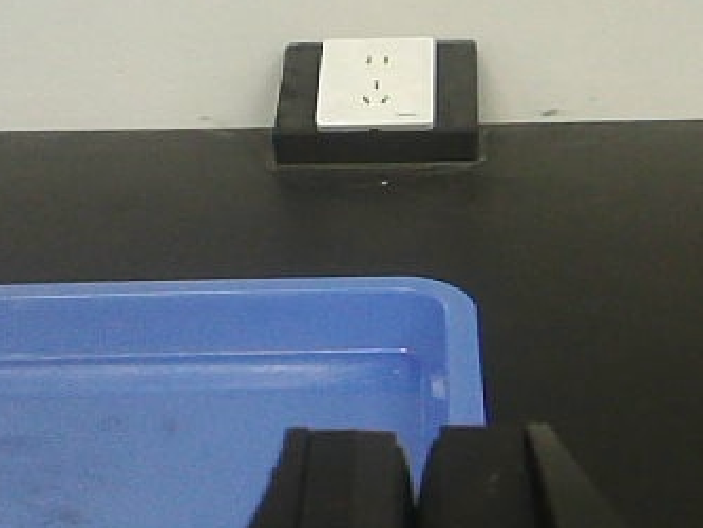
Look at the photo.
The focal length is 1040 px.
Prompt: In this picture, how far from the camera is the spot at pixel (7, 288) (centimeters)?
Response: 52.6 centimeters.

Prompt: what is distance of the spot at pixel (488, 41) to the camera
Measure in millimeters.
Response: 802 millimeters.

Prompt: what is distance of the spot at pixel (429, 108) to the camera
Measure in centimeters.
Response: 75.2 centimeters.

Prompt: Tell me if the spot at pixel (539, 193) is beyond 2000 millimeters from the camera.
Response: No.

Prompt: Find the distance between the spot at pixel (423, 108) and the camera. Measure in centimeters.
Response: 75.3 centimeters.

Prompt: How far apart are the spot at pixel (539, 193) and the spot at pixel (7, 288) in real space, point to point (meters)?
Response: 0.336 meters.

